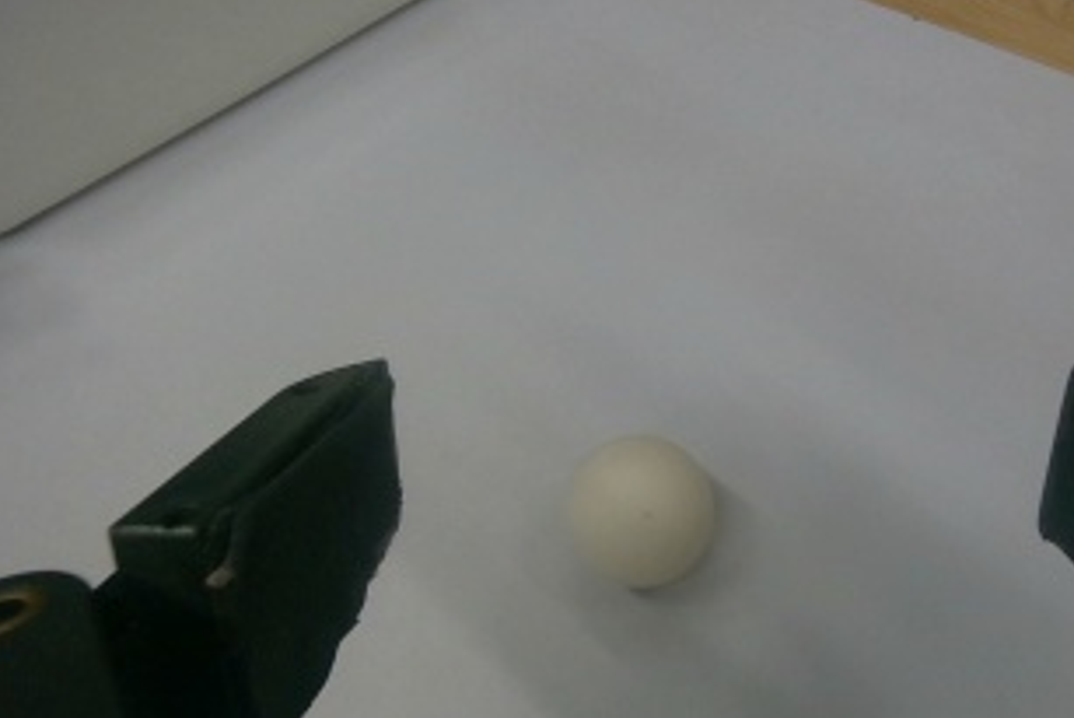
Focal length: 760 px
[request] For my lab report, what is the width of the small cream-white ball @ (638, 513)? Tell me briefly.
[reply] Around 1.5 in across.
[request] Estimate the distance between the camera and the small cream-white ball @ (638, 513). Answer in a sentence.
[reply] Its depth is about 7.4 in.
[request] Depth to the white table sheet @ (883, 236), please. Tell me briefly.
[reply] Maybe 11.3 in.
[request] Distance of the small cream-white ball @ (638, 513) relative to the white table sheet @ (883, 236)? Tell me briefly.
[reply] About 6.3 in, straight-line.
